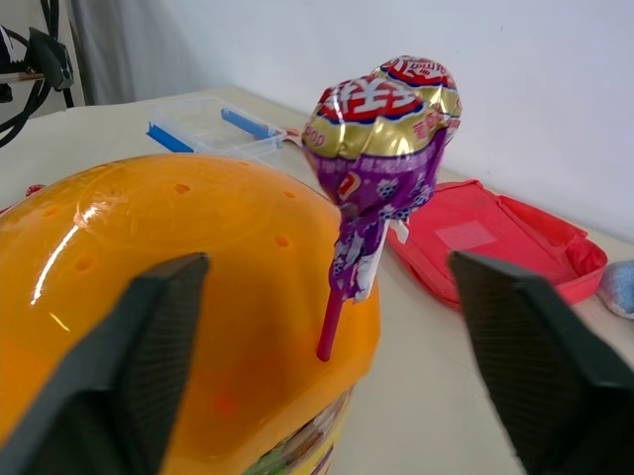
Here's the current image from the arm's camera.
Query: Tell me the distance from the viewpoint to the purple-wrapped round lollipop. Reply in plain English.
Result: Measured from the camera, the purple-wrapped round lollipop is 7.6 centimeters away.
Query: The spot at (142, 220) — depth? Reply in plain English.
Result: The picture puts the spot at (142, 220) at a depth of 13.2 centimeters.
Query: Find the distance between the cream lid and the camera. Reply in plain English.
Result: This photo doesn't show any cream lid.
